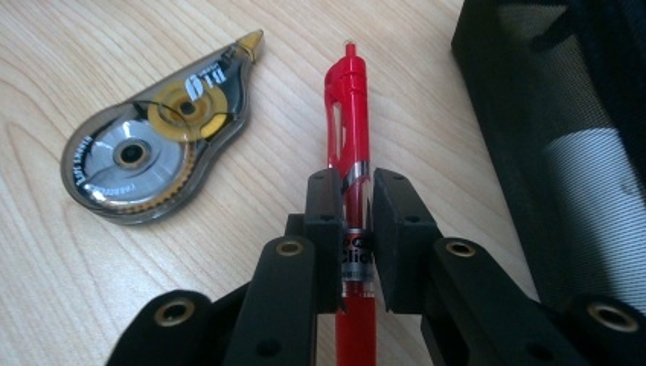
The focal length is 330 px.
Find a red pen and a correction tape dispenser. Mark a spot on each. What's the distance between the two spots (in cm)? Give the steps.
Red pen: at (346, 163), depth ≈ 11.2 cm
Correction tape dispenser: at (151, 150), depth ≈ 12.4 cm
Difference in the image plane ≈ 7.3 cm
Depth difference = 12.4 - 11.2 = 1.2 cm
Distance = √(difference in the image plane² + depth difference²) = √(7.3² + 1.2²) = 7.4 cm
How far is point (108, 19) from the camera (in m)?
0.168
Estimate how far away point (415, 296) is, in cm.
7.9
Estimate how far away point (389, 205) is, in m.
0.085
